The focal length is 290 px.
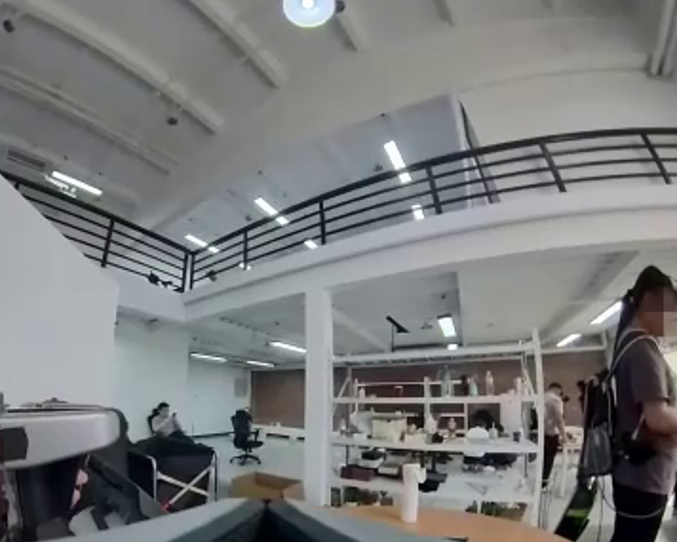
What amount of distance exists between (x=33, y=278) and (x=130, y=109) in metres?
4.500

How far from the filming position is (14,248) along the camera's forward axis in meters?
1.140

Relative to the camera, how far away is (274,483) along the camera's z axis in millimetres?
2379

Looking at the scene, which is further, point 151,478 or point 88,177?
point 88,177

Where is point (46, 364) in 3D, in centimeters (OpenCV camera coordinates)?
(-177.6, 46.4, 112.8)

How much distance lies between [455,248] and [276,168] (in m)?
4.427

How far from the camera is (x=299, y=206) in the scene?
385.0 cm

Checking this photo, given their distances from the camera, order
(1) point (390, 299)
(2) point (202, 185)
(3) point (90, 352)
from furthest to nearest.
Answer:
(2) point (202, 185) → (1) point (390, 299) → (3) point (90, 352)

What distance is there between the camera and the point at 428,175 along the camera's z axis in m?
3.241

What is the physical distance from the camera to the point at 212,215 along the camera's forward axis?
7.047 metres

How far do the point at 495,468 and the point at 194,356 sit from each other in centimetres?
674.8

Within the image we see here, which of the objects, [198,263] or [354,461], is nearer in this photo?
[354,461]

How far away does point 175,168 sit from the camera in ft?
18.310

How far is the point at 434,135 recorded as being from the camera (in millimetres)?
5387

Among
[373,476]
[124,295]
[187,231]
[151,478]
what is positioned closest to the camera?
[151,478]

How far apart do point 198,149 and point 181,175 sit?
639mm

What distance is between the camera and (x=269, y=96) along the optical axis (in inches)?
193.00

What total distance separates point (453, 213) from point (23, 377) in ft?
11.609

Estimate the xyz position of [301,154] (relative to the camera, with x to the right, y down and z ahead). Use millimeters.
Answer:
(-658, -2305, 5743)

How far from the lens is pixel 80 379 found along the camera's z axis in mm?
1336

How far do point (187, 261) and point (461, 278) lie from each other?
4097 millimetres

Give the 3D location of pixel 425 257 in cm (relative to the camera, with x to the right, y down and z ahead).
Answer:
(81.2, -13.9, 280.6)
